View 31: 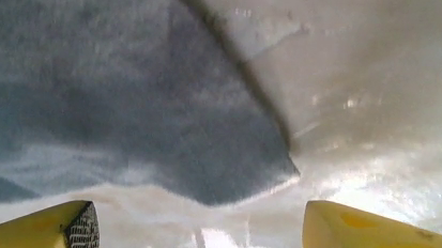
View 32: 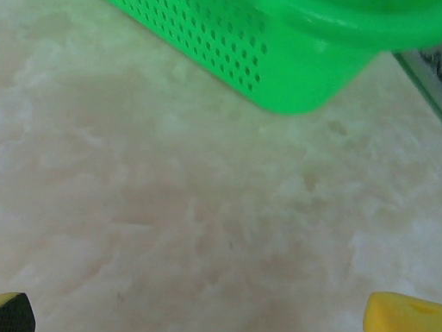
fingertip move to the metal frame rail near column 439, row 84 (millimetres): 190 to the right, then 27 up, then 201 forward
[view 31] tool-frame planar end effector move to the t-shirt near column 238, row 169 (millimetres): 10 to the right, then 2 up
